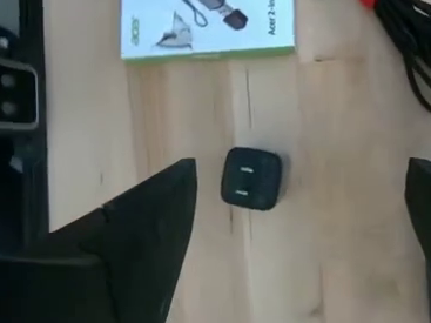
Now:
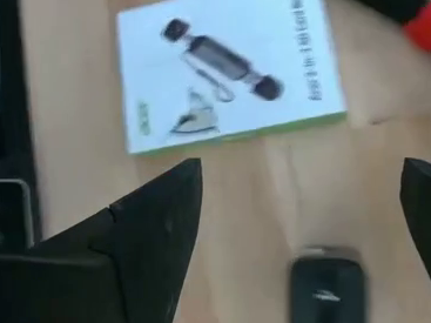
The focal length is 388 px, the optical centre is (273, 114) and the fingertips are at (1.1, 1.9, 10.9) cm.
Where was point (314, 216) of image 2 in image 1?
[260, 129]
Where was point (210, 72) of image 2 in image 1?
[192, 0]
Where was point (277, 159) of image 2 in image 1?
[237, 78]
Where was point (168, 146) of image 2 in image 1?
[152, 56]
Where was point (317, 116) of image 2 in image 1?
[271, 47]
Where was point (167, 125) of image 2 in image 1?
[153, 39]
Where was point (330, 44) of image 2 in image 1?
out of view
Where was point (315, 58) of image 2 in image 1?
[276, 0]
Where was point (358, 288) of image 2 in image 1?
[276, 171]
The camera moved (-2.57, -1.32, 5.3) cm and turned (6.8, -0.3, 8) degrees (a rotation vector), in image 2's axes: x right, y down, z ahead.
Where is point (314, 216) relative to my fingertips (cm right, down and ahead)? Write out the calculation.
Match in image 1: (260, 129)
Lens distortion: small
Corrected for the turn = (260, 129) rotated by (-6.8, 0.3, -8) degrees = (267, 177)
Parallax in x = 267 - 314 = -47 px
Pixels from centre = 267 - 273 = -6 px
Depth = (focal length × move right - pixels from centre × move ahead) / parallax = (388 × (-2.57) - (-6) × 5.3) / (-47) = (-997.16 - (-31.8)) / (-47) = -965.36 / (-47) = 20.5 cm
Right of the camera = (x - centre x) × depth / focal length = (314 - 273) × 20.5 / 388 = 2.2 cm
Down from the camera = (y - centre y) × depth / focal length = (216 - 114) × 20.5 / 388 = 5.4 cm
From the fingertips = (right, down, depth) - fingertips = (2.2, 5.4, 20.5) - (1.1, 1.9, 10.9) = (1.1, 3.5, 9.6) cm
Is that point where the fingertips would close? no
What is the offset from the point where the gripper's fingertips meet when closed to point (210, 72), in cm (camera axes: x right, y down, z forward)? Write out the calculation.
Match in image 1: (192, 0)
Lens distortion: small, but the point shifts too little to triangulate reliably
Estimated depth ≈ 20.5 cm
Right of the camera = (x - centre x) × depth / focal length = (210 - 273) × 20.5 / 388 = -3.3 cm
Down from the camera = (y - centre y) × depth / focal length = (72 - 114) × 20.5 / 388 = -2.2 cm
From the fingertips = (right, down, depth) - fingertips = (-3.3, -2.2, 20.5) - (1.1, 1.9, 10.9) = (-4.4, -4.1, 9.6) cm
Is that point where the fingertips would close? no
